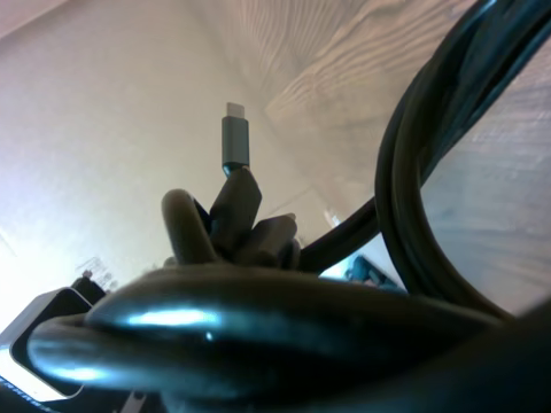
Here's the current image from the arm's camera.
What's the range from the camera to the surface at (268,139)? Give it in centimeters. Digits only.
90.8
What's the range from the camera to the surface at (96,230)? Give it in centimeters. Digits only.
91.6
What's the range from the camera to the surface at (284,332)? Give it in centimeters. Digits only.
6.1
